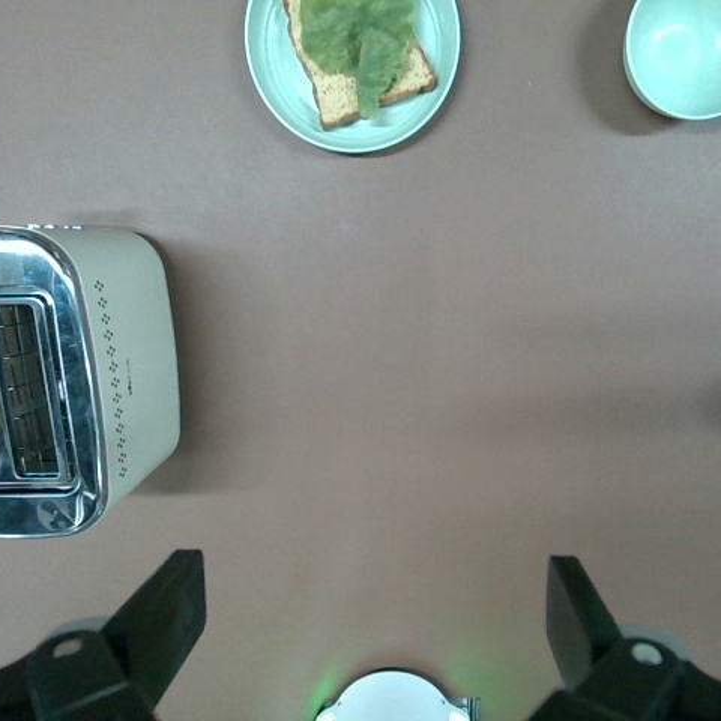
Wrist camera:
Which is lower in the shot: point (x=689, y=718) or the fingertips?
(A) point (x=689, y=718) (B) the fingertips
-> (A) point (x=689, y=718)
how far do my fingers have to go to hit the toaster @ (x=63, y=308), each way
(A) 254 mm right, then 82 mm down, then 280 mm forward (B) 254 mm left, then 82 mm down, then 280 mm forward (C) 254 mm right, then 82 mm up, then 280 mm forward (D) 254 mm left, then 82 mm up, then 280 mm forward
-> (D) 254 mm left, then 82 mm up, then 280 mm forward
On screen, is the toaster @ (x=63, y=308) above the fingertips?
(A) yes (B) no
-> (A) yes
